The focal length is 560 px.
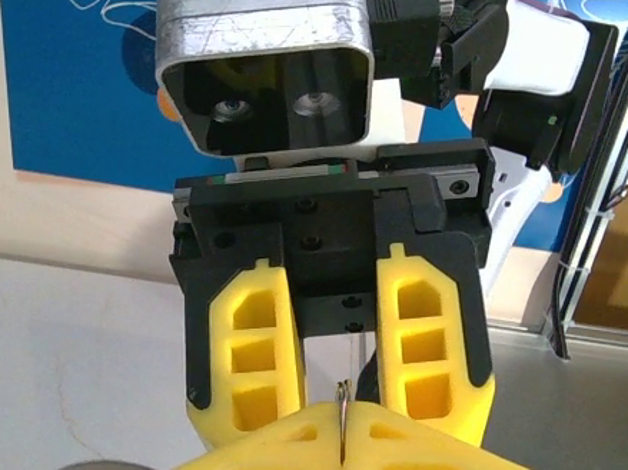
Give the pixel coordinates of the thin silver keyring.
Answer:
(342,407)

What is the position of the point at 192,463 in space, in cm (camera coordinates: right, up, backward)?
(-1.5, -2.9, -7.3)

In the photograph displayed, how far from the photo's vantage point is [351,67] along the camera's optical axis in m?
0.111

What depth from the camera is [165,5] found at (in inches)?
4.15

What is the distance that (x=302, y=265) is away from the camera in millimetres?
174

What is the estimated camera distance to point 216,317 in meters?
0.142

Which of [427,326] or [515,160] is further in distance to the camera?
[515,160]

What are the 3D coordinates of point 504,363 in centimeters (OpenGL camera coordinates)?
(25.2, -17.0, -73.8)

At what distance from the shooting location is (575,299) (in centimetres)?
78.1

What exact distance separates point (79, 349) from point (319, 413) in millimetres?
645

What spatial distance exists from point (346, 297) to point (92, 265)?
74.2 centimetres

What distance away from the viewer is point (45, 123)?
0.761m

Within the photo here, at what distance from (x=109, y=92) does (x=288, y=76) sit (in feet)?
2.279

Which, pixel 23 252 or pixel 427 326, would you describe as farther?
pixel 23 252

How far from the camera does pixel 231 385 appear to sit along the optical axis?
5.26 inches

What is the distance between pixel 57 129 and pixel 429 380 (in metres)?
0.753

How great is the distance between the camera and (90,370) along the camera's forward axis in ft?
2.074

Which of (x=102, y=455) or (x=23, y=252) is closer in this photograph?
(x=102, y=455)
